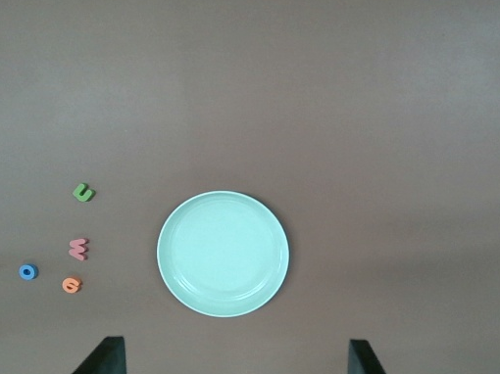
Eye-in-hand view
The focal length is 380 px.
width (the green plate at (x=225, y=253))	7.9 inches
